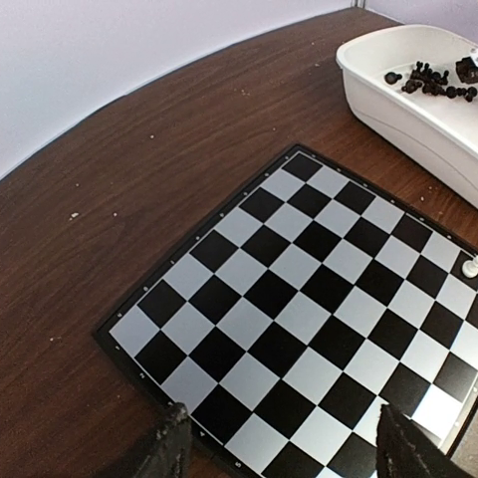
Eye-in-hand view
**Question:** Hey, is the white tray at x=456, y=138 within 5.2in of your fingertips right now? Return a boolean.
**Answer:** False

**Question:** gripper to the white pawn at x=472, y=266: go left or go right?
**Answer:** Right

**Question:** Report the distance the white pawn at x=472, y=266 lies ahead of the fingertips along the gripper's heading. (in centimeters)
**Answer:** Around 17.6cm

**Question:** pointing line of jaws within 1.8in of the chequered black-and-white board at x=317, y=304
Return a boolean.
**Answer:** False

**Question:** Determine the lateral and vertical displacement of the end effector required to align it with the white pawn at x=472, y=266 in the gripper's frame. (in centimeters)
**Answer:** 16.9cm right, then 3.7cm down

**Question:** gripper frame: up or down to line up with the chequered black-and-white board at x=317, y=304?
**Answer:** Down

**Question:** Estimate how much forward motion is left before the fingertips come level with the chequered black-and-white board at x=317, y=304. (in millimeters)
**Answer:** Around 154mm

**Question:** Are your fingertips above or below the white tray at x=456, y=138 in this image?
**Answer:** Below

